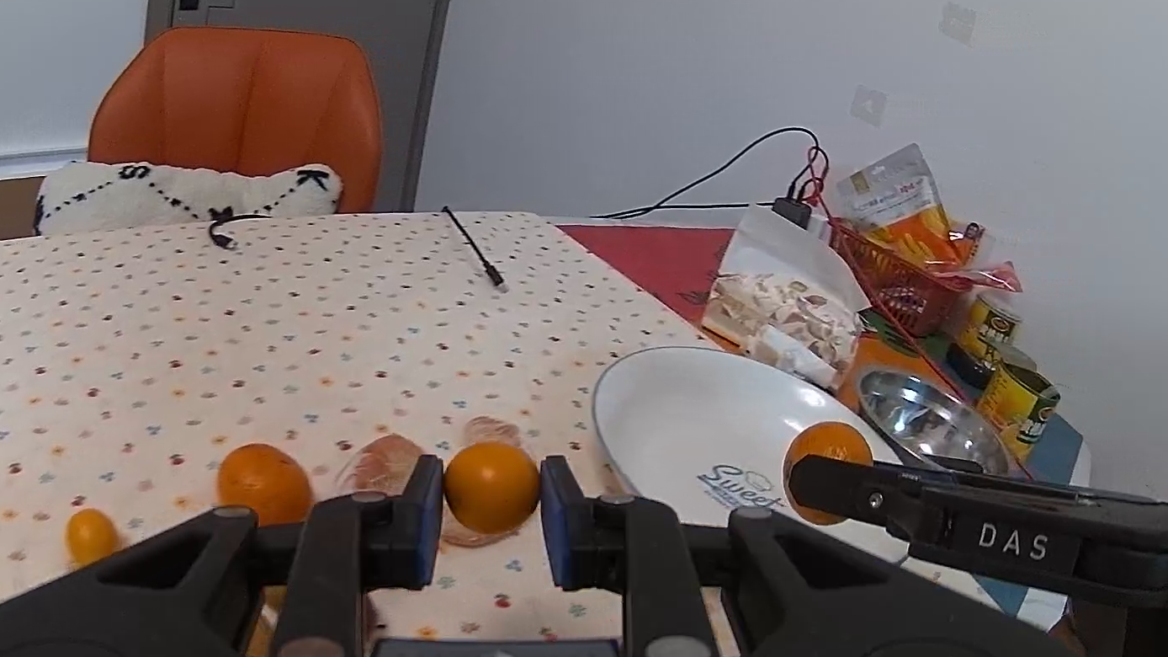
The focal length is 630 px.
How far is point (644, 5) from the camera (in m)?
1.130
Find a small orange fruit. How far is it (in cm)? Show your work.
Pixel: (491, 483)
Endpoints: (491, 442), (491, 534)
Span in pixels = 534 − 442 = 92 px
Actual span ≈ 2.2 cm
Distance = focal length × actual span ÷ span in pixels = 630 × 2.2 ÷ 92 = 15.1 cm
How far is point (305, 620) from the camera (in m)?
0.066
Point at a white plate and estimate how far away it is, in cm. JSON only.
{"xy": [696, 429], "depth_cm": 37.2}
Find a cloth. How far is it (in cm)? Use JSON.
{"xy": [83, 194], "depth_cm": 73.6}
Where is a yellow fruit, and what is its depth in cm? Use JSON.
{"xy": [88, 536], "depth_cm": 20.0}
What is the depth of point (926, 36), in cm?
68.0
